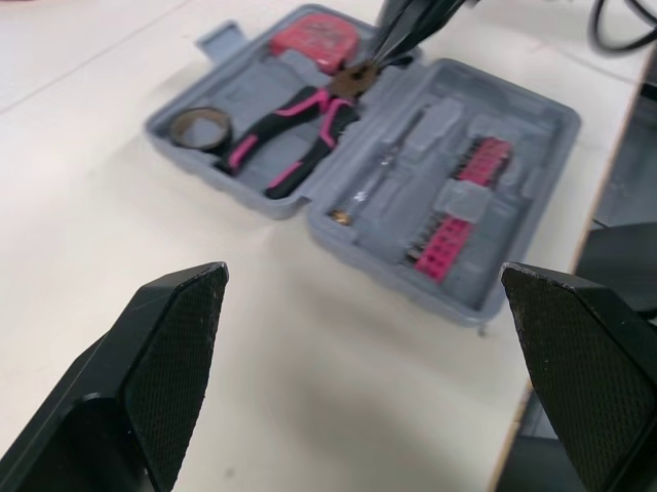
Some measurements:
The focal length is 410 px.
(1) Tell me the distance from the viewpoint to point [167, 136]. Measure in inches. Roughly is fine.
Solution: Its depth is about 11 inches.
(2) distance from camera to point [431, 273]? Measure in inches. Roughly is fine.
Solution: 9 inches or so.
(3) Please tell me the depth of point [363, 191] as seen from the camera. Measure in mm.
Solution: Looks like 256 millimeters.
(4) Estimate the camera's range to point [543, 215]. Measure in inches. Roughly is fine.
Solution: Somewhere near 10 inches.
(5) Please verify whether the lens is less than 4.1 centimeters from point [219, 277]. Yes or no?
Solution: no
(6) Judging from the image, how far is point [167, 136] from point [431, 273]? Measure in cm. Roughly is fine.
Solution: Estimated: 19 centimeters.
